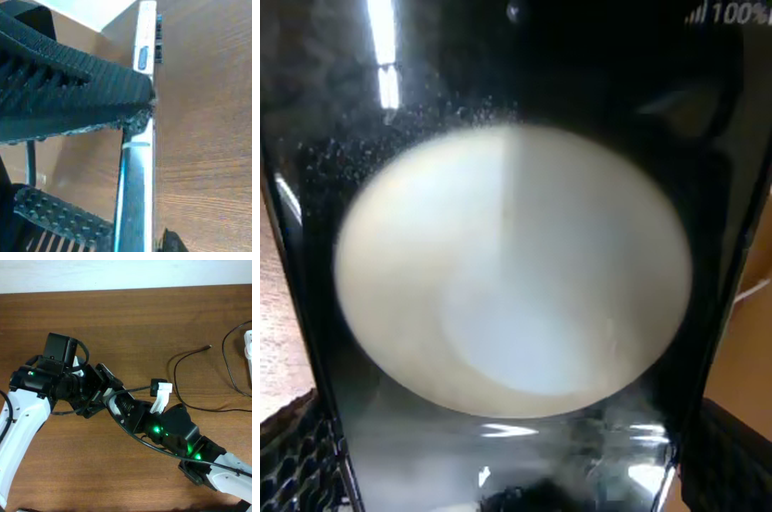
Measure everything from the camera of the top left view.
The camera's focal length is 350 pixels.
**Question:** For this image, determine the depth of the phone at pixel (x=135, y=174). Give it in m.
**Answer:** 0.085 metres

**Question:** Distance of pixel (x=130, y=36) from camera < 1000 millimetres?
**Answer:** yep

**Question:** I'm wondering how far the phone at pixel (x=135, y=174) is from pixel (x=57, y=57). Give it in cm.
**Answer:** 3.6 centimetres

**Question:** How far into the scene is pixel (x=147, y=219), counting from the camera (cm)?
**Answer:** 7.9 centimetres

